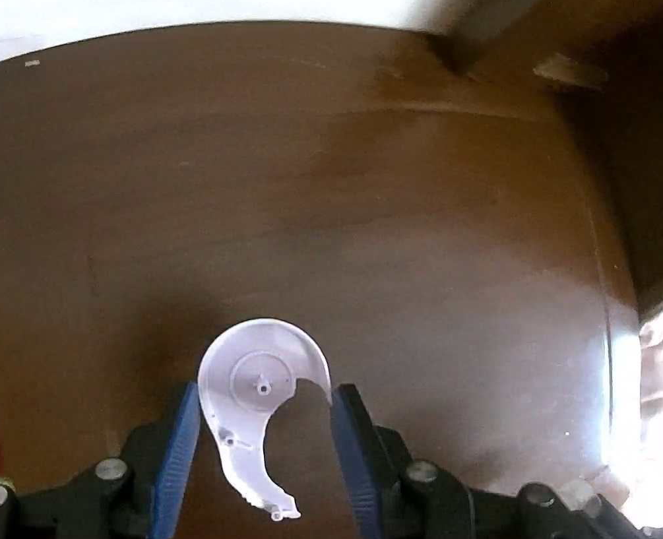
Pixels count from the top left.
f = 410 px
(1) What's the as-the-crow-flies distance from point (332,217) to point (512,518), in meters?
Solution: approximately 0.140 meters
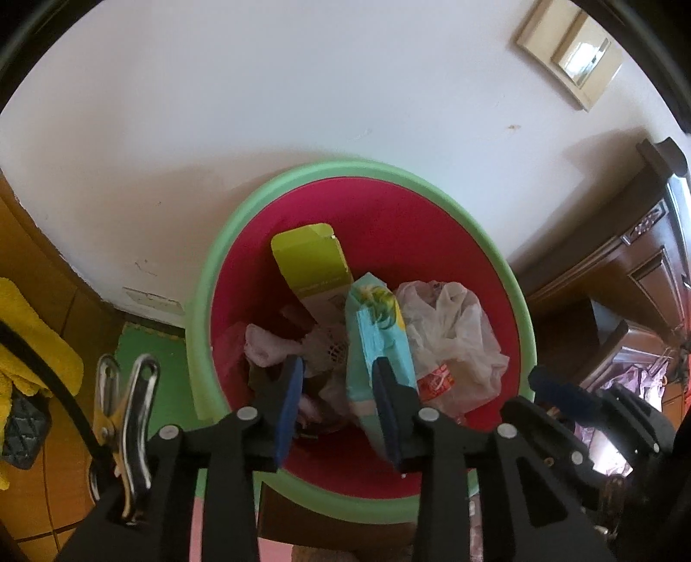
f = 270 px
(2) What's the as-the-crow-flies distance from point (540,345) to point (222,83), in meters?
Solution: approximately 0.587 meters
